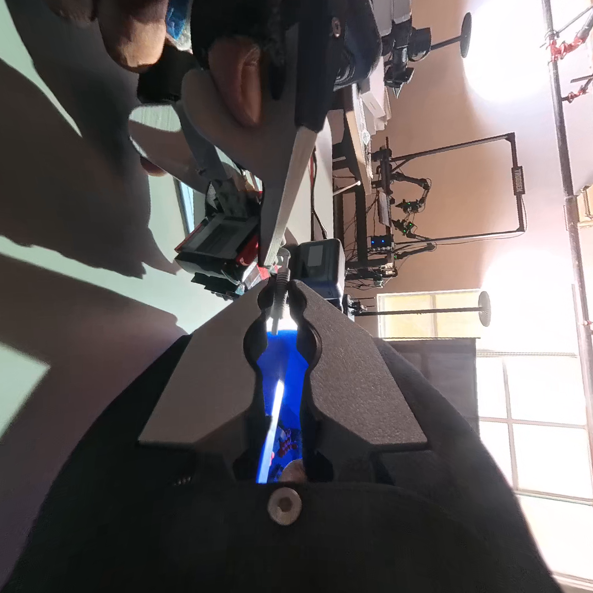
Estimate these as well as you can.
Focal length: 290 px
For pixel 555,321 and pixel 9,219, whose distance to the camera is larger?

Pixel 555,321.

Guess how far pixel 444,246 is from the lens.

Approx. 3.72 m.

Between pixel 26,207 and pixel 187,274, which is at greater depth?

Pixel 187,274.

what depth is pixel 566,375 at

Approx. 3.19 m.

